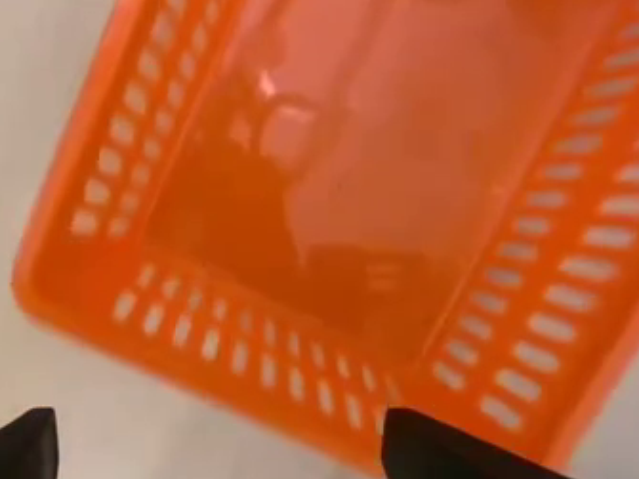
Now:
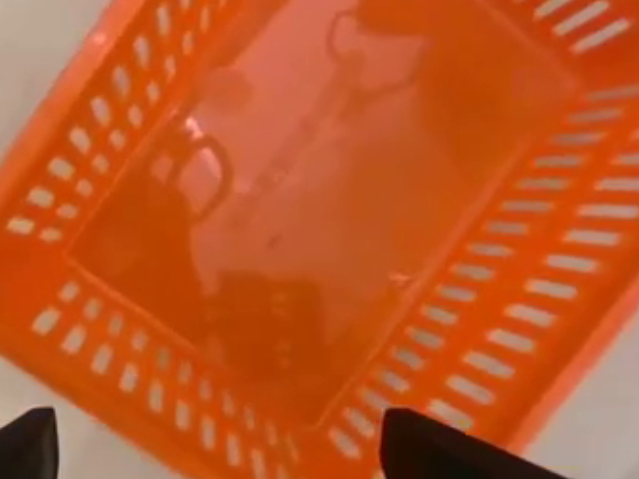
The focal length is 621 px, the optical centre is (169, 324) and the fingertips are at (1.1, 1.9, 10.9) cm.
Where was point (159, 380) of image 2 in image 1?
[244, 343]
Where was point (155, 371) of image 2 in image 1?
[240, 335]
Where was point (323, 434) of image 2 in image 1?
[425, 370]
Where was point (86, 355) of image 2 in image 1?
[168, 332]
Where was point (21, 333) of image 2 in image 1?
[102, 321]
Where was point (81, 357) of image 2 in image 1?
[163, 335]
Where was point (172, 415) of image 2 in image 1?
[259, 374]
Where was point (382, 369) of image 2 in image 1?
[477, 295]
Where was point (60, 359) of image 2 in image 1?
[143, 340]
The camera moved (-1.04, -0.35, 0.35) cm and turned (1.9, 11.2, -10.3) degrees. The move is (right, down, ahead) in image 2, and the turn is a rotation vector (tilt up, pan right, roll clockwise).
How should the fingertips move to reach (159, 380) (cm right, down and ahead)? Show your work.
Same point in image 1: (244, 343)
Lens distortion: small
With the camera's turn undone = (244, 343) rotated by (-1.9, -11.2, 10.3) degrees = (116, 366)
Disparity in x = 116 - 159 = -43 px
Pixels from centre = 116 - 169 = -53 px
Depth = (focal length × move right - pixels from centre × move ahead) / disparity = (621 × (-1.04) - (-53) × 0.35) / (-43) = (-645.84 - (-18.55)) / (-43) = -627.29 / (-43) = 14.6 cm
Right of the camera = (x - centre x) × depth / focal length = (159 - 169) × 14.6 / 621 = -0.2 cm
Down from the camera = (y - centre y) × depth / focal length = (380 - 324) × 14.6 / 621 = 1.3 cm
From the fingertips = (right, down, depth) - fingertips = (-0.2, 1.3, 14.6) - (1.1, 1.9, 10.9) = (-1.3, -0.6, 3.7) cm
If I closed now, would that point be between the fingertips? no
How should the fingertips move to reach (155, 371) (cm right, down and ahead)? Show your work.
Same point in image 1: (240, 335)
Lens distortion: small
With the camera's turn undone = (240, 335) rotated by (-1.9, -11.2, 10.3) degrees = (114, 357)
Disparity in x = 114 - 155 = -41 px
Pixels from centre = 114 - 169 = -55 px
Depth = (focal length × move right - pixels from centre × move ahead) / disparity = (621 × (-1.04) - (-55) × 0.35) / (-41) = (-645.84 - (-19.25)) / (-41) = -626.59 / (-41) = 15.3 cm
Right of the camera = (x - centre x) × depth / focal length = (155 - 169) × 15.3 / 621 = -0.3 cm
Down from the camera = (y - centre y) × depth / focal length = (371 - 324) × 15.3 / 621 = 1.2 cm
From the fingertips = (right, down, depth) - fingertips = (-0.3, 1.2, 15.3) - (1.1, 1.9, 10.9) = (-1.4, -0.7, 4.4) cm
If I closed now, would that point be between the fingertips? no
